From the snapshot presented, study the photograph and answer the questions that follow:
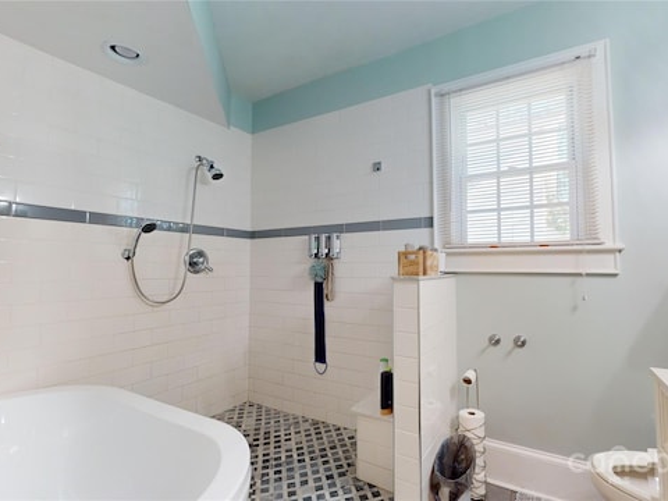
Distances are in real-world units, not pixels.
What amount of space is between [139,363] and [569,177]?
2752 millimetres

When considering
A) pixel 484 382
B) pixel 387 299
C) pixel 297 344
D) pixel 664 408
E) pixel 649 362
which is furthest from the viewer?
pixel 297 344

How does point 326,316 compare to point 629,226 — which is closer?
point 629,226

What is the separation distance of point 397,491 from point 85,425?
144 centimetres

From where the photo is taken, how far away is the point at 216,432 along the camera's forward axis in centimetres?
122

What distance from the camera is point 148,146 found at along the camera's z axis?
2.29 meters

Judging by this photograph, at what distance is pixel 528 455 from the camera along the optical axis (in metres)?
1.63

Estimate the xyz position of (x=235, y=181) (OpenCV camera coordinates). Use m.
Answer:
(-0.79, -0.58, 2.83)

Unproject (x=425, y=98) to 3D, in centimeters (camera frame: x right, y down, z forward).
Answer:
(61, -100, 206)

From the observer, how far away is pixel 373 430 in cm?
170

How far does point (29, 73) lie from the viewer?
6.00 ft

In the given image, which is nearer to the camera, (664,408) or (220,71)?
(664,408)

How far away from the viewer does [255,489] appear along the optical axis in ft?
5.53

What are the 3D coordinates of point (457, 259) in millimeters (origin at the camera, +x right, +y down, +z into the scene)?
(768, 55, 1909)

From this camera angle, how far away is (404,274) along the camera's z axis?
1572 millimetres

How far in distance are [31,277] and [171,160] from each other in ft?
3.45

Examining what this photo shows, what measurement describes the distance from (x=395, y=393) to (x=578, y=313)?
1.04 m

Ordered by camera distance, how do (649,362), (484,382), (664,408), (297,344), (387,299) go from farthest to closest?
1. (297,344)
2. (387,299)
3. (484,382)
4. (649,362)
5. (664,408)

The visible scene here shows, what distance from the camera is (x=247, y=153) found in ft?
9.63

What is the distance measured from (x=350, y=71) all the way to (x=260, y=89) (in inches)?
31.0

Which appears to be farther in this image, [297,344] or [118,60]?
[297,344]

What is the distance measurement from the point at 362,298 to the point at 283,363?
2.94 feet

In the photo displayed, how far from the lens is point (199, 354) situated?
2507 millimetres
